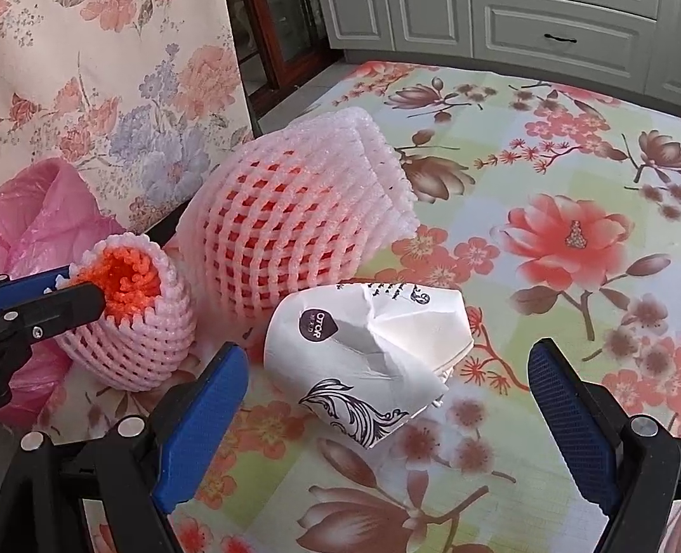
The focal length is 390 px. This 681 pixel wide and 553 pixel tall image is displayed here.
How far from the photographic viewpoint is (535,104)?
27.5 centimetres

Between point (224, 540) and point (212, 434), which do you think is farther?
point (224, 540)

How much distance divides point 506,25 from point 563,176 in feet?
4.605

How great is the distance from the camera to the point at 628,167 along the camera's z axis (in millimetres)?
211

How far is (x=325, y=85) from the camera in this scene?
1.709m

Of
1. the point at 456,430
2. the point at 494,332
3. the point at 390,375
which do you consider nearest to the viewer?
the point at 390,375

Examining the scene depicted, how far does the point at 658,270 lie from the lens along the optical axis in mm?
163

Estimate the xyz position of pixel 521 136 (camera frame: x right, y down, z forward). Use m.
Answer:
(0.133, -0.103, 0.255)

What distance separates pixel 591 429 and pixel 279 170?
0.429 feet

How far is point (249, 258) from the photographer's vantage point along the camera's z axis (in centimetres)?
15.9

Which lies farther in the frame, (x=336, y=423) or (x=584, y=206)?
(x=584, y=206)

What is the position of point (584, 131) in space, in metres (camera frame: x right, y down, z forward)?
(0.185, -0.110, 0.243)

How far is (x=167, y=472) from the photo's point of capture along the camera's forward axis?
69mm

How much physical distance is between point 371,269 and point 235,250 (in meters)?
0.085

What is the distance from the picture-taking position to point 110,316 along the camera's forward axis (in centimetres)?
15.5

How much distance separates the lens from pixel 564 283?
0.584 ft

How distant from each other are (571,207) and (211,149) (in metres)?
0.563

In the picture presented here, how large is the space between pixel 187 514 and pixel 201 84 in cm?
58.4

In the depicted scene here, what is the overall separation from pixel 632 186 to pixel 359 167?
0.195 metres

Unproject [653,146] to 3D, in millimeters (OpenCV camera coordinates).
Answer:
(237, -96, 216)

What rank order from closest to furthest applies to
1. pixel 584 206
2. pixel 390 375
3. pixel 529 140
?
pixel 390 375 → pixel 584 206 → pixel 529 140

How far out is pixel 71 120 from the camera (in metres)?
0.387

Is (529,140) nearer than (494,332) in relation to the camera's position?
No
